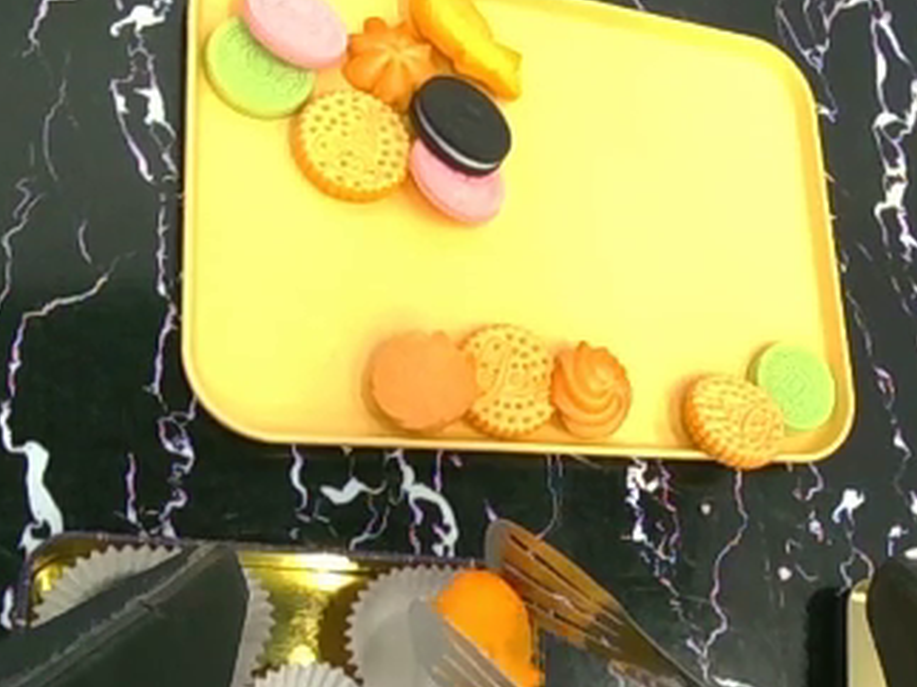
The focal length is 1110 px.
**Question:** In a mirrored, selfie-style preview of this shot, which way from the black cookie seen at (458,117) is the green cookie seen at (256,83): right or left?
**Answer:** Right

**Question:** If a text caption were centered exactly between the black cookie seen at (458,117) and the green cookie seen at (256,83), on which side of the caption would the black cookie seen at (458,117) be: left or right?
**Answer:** Right

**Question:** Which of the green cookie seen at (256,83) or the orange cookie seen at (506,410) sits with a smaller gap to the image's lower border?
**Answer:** The orange cookie

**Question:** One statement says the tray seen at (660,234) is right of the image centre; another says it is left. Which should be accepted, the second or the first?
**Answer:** The first

